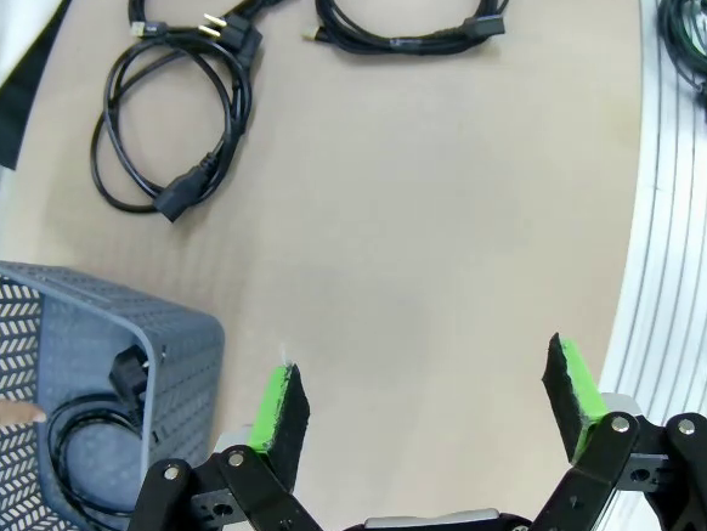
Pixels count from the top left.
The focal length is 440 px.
- The spot at pixel (592, 456) — depth? (Unit: m)
- 0.079 metres
- The spot at pixel (535, 89) — depth? (Unit: m)
- 0.319 metres
- The spot at pixel (295, 424) — depth? (Unit: m)
- 0.125 metres
- The spot at pixel (509, 278) — depth? (Unit: m)
- 0.322 metres
- The spot at pixel (214, 331) — depth? (Unit: m)
- 0.325 metres
- The spot at pixel (465, 30) — depth? (Unit: m)
- 0.299 metres
- Let me know the depth of the spot at pixel (317, 3). (Unit: m)
- 0.324 metres
